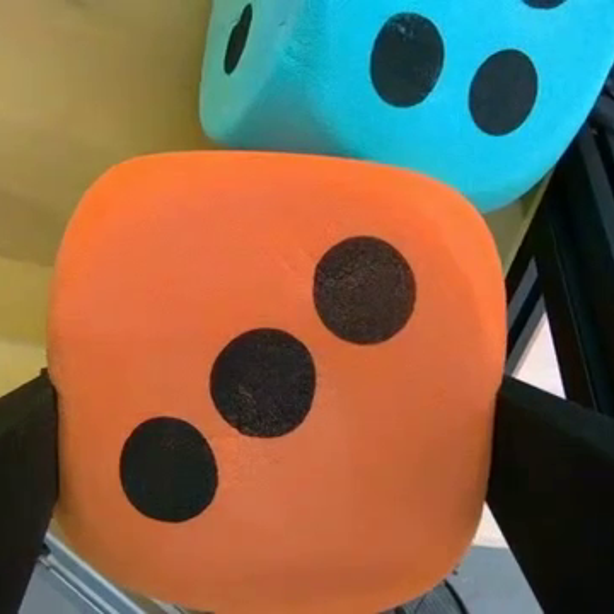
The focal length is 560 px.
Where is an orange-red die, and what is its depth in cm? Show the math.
Position in the image: (275, 338)
Edge pixels: (55, 382), (498, 382)
Apparent span = 498 - 55 = 443 px
True span ≈ 7.4 cm
Distance from the camera = focal length · true span / apparent span = 560 · 7.4 / 443 = 9.4 cm
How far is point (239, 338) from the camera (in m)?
0.092
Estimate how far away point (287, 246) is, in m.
0.091
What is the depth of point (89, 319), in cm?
9.2
